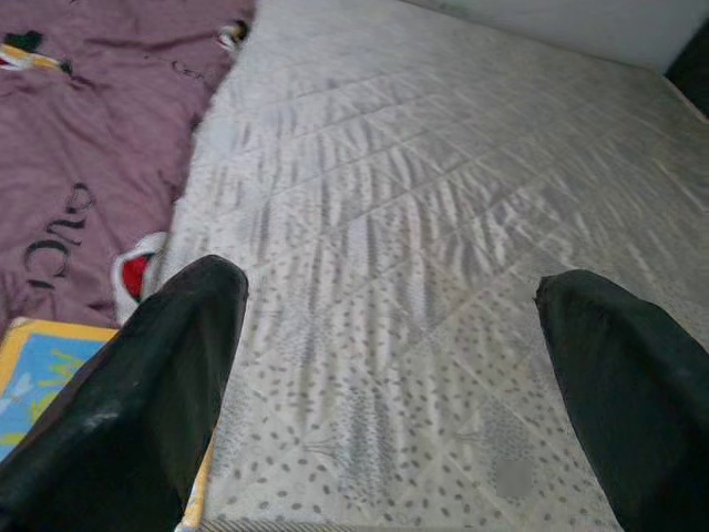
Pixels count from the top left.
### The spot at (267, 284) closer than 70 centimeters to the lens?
Yes

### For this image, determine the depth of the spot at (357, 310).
Approximately 52.0 centimeters

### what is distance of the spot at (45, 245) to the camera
Approximately 44.2 centimeters

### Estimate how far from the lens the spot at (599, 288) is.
Approximately 8.6 centimeters

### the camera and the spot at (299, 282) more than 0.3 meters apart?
Yes

